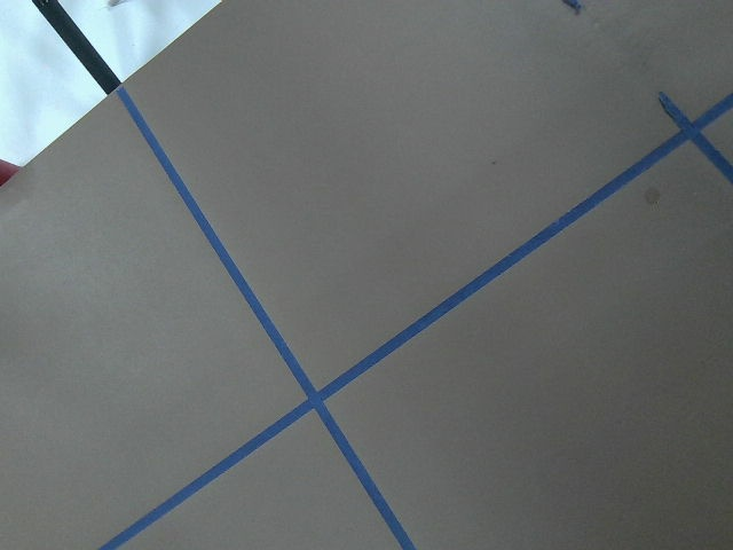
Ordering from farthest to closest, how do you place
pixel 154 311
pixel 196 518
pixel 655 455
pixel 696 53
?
pixel 154 311
pixel 196 518
pixel 696 53
pixel 655 455

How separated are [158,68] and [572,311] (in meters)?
0.480

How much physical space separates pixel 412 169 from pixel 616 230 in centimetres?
18.5

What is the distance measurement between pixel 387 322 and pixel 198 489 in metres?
0.239

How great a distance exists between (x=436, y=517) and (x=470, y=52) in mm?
418

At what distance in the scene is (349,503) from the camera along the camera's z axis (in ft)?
1.545

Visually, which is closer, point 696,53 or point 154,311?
point 696,53

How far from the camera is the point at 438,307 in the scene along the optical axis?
475 millimetres

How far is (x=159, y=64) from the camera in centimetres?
56.4

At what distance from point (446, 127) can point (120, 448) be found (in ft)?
1.445

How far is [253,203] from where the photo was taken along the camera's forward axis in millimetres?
524

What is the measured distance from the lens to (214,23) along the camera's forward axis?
55.6 centimetres

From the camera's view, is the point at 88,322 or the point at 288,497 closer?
the point at 288,497

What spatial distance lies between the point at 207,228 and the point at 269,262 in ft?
0.249

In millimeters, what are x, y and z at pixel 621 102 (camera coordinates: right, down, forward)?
(221, -152, 462)

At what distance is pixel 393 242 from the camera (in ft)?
1.607

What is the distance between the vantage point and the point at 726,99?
44.4 centimetres

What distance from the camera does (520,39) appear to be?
0.487m

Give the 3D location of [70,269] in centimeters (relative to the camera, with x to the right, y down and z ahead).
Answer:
(-31.2, -0.9, 55.9)

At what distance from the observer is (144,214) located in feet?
1.798

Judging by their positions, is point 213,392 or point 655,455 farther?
point 213,392

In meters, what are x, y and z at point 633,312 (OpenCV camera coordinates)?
(0.221, 0.028, 0.440)

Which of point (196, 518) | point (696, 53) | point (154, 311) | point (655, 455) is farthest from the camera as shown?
point (154, 311)
